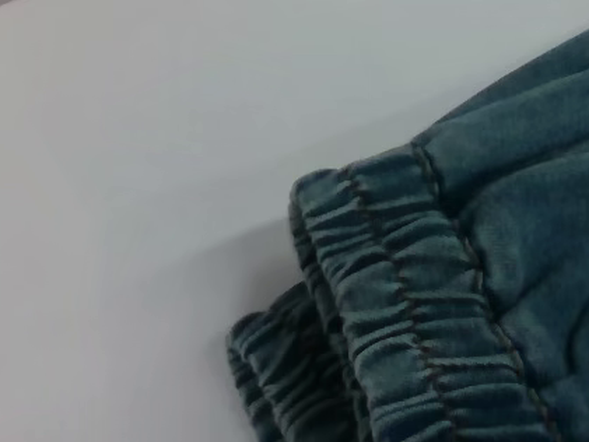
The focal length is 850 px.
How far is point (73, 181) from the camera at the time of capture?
32.3 cm

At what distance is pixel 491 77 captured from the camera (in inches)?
12.53

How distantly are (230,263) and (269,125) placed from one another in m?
0.059

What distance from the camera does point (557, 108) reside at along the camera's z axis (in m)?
0.251

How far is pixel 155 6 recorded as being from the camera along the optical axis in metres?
0.359

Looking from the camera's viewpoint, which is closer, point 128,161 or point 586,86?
point 586,86

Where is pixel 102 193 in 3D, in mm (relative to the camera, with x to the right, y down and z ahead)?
(-72, -10, 318)

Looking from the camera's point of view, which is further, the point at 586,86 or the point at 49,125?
the point at 49,125

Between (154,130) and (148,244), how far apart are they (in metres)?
0.049

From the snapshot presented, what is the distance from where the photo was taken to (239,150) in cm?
31.9

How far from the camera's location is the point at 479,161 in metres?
0.247

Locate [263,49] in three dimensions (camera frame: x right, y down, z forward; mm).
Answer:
(-12, -69, 340)

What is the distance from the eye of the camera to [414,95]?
319 mm

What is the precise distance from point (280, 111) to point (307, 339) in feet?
0.332

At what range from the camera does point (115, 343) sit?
29.0 centimetres

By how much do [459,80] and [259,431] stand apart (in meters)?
0.149

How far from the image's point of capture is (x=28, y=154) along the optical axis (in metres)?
0.332

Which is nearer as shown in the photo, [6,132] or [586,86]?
[586,86]

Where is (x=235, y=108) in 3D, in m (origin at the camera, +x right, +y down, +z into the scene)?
(-0.023, -0.044, 0.329)

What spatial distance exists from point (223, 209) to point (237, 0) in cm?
9.9

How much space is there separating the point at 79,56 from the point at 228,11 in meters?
0.065
